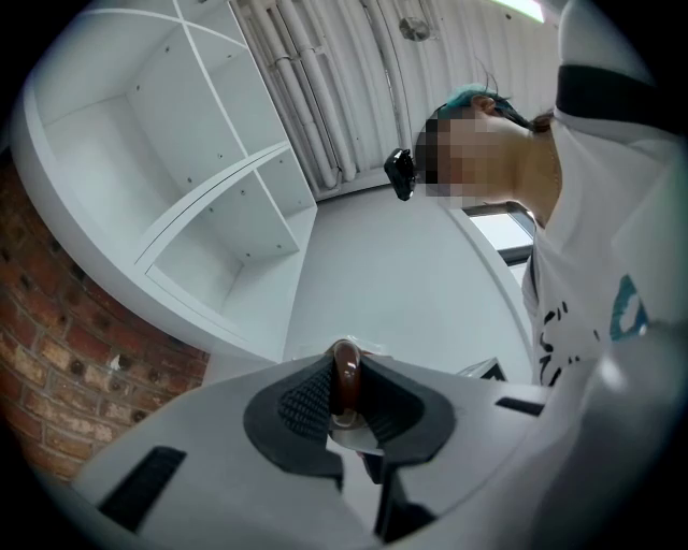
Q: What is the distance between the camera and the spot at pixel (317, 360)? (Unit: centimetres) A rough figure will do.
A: about 10 cm
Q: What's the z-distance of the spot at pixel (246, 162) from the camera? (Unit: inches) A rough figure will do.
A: about 11 in
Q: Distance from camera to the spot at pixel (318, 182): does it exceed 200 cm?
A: no
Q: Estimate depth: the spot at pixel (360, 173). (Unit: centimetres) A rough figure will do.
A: about 143 cm
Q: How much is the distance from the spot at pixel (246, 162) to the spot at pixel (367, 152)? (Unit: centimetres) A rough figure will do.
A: about 147 cm
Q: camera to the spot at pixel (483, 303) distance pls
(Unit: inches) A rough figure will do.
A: about 21 in
